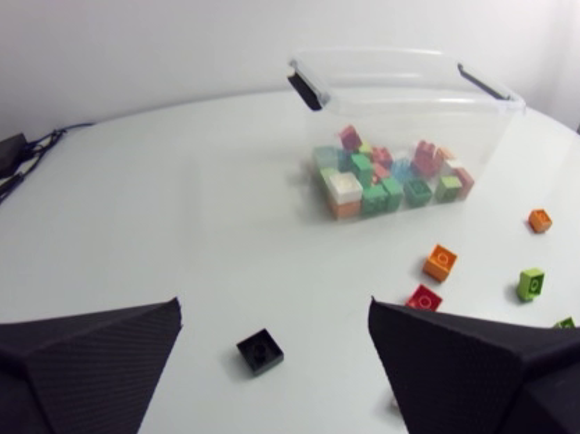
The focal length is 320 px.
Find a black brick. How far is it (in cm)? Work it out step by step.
Position in the image: (260, 352)
Edge pixels: (245, 361), (276, 343)
Apparent size = sqrt((276 - 245)**2 + (361 - 343)**2) = 36 px
True size ~ 3.2 cm
Depth = focal length * true size / apparent size = 320 * 3.2 / 36 = 28.4 cm
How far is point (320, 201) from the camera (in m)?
0.428
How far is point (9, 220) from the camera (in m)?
0.443
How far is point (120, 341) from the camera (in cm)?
6.7
